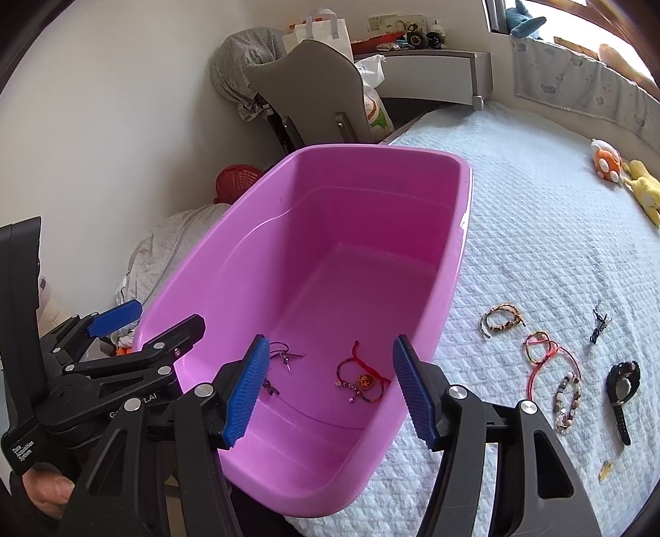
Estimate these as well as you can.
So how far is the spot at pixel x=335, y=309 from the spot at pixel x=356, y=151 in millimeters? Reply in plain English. The spot at pixel x=335, y=309 and the spot at pixel x=356, y=151 sit about 226 mm from each other.
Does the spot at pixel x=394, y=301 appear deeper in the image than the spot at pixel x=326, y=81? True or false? False.
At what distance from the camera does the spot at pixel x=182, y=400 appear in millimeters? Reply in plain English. The distance from the camera to the spot at pixel x=182, y=400 is 66 mm.
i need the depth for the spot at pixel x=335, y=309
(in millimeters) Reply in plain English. Along the camera's viewing axis, the spot at pixel x=335, y=309 is 376 mm out.
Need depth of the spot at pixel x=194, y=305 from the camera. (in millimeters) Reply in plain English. The estimated depth of the spot at pixel x=194, y=305 from the camera is 258 mm.
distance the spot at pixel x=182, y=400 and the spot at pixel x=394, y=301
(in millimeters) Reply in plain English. Going straight from the spot at pixel x=182, y=400 to the spot at pixel x=394, y=301 covers 327 mm.
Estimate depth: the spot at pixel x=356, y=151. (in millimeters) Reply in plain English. Relative to the camera, the spot at pixel x=356, y=151 sits at a depth of 311 mm.
